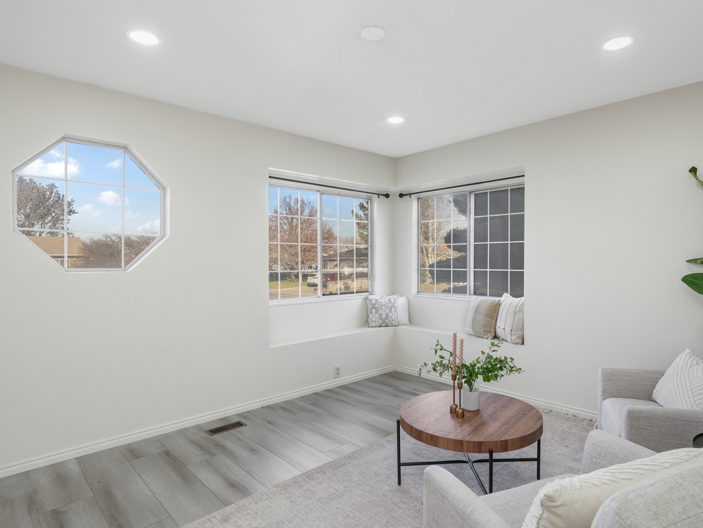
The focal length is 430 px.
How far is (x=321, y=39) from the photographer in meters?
2.46

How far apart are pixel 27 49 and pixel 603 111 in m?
3.97

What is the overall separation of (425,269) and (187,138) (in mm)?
3037

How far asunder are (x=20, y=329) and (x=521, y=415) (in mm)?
3198

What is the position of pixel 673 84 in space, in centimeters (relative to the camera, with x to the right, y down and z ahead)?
(229, -127, 289)

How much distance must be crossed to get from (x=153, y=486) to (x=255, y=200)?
7.78 ft

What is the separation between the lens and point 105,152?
3.40 metres

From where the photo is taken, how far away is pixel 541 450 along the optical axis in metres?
2.93

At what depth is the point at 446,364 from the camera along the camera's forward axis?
2.64 meters

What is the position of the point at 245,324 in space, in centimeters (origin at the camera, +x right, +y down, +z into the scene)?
(-94, 54, 401)

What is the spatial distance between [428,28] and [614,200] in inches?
82.8

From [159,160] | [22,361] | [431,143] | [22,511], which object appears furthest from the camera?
[431,143]

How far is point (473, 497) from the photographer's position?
4.56 feet

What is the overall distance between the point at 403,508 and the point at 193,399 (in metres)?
2.10

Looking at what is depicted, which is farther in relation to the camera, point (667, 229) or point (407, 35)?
point (667, 229)

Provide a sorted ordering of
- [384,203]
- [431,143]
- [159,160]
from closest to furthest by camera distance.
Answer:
1. [159,160]
2. [431,143]
3. [384,203]

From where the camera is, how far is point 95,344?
3.25m

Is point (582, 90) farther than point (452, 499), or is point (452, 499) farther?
point (582, 90)

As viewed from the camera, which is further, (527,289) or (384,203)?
(384,203)

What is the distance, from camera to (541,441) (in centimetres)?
308

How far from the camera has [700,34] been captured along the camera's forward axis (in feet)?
7.30

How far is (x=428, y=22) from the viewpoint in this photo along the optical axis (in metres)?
2.24

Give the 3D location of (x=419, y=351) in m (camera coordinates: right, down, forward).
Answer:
(0.79, 1.00, 4.95)
